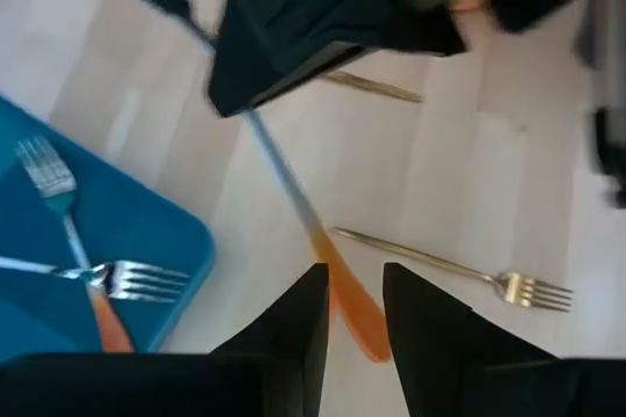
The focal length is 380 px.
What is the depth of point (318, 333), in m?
0.07
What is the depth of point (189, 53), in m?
0.30
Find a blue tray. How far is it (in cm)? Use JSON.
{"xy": [19, 313], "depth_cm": 25.3}
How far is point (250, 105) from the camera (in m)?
0.12
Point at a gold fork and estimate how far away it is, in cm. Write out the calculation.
Pixel: (523, 291)
Opposite edges: (334, 227), (569, 306)
Apparent size = √((569 - 334)² + (306 - 227)²) = 248 px
True size ≈ 19.6 cm
Depth = focal length × true size / apparent size = 380 × 19.6 / 248 = 30.0 cm
